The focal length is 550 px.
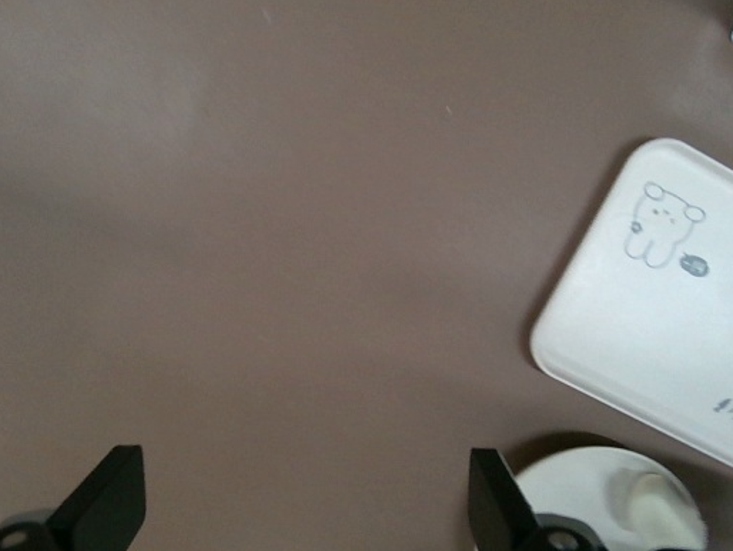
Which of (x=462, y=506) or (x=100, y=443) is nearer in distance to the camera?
(x=100, y=443)

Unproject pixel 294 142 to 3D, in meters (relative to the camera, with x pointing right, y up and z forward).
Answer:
(-0.058, 0.107, 0.442)

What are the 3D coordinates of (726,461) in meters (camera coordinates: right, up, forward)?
(0.326, -0.169, 0.514)

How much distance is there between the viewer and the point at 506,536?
0.385 feet

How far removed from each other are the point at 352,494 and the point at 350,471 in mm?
22

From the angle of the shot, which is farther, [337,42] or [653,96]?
[653,96]

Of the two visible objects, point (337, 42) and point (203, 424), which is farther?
point (203, 424)

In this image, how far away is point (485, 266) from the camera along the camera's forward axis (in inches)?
18.52

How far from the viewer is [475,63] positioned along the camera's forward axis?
1.461ft

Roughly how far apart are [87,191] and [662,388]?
0.517 m

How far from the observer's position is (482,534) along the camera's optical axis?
13.8 cm

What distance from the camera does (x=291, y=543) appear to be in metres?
0.493

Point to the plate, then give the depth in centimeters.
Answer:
(679,330), 48.9 centimeters

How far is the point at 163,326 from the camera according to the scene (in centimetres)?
45.5

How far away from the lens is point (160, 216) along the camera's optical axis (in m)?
0.441

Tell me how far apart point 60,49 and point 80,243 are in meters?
0.152

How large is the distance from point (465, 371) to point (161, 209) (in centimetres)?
28.9

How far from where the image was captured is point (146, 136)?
431mm
